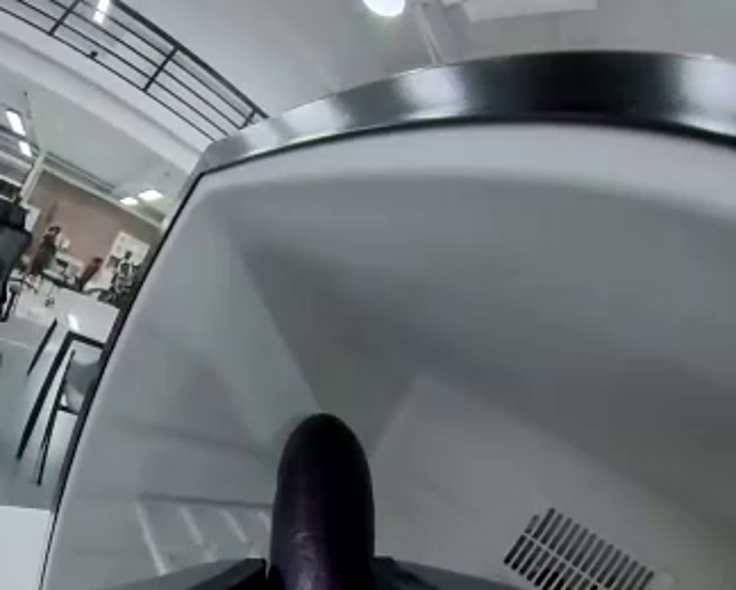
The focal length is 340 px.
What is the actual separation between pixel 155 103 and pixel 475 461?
455.1cm

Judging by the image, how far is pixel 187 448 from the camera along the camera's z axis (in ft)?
0.489

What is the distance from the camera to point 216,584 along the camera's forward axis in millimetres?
61

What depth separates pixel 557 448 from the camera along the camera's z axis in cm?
18.5

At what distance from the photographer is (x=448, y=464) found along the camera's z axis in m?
0.218

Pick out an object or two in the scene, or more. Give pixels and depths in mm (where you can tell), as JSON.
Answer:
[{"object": "vent", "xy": [582, 559], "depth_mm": 145}, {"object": "dark purple eggplant", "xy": [323, 525]}]

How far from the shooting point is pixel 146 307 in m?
0.128

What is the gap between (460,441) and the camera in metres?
0.222

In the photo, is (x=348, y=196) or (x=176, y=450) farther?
(x=176, y=450)

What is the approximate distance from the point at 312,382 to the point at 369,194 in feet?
0.482

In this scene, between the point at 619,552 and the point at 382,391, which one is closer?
the point at 619,552

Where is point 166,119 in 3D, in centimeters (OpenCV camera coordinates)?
(-215.4, -211.1, 346.4)

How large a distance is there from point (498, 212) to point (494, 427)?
0.194 meters

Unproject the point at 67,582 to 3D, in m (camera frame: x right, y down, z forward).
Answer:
(-0.168, 0.151, 0.101)

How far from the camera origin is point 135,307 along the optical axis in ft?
0.417

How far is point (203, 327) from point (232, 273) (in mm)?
29

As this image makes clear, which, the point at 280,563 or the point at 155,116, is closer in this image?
the point at 280,563

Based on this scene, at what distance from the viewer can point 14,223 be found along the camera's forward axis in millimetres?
1660
